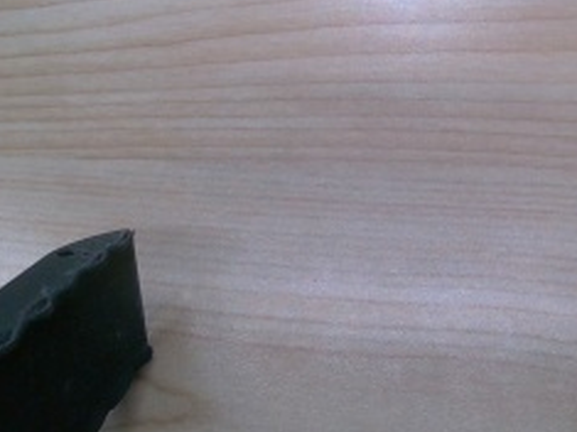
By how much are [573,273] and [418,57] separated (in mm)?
61

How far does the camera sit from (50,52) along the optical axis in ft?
0.448

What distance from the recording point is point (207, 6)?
0.454 feet

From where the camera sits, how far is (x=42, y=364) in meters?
0.066

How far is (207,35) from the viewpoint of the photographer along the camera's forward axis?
13.4 cm

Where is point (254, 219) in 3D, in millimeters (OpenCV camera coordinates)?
(-6, 1, 110)

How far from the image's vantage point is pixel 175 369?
0.322ft

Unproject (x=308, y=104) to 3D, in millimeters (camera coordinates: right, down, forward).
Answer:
(5, -25, 121)

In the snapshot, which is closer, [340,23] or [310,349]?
[310,349]

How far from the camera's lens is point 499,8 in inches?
5.03

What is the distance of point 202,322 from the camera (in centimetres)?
10.1

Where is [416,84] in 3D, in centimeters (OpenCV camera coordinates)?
(2.9, -3.0, 12.0)

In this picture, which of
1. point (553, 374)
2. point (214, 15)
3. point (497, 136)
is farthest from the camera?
point (214, 15)

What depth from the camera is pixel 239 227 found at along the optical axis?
0.358 feet

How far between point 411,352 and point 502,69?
7.0cm

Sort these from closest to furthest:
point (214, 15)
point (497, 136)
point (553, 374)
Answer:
point (553, 374)
point (497, 136)
point (214, 15)

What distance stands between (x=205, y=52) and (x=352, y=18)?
1.45 inches

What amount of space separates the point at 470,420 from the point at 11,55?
0.432ft

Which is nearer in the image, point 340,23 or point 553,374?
point 553,374

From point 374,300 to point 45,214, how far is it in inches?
2.73

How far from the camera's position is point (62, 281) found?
0.071 metres

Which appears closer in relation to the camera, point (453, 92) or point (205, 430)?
point (205, 430)

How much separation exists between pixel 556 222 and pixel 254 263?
0.061 metres
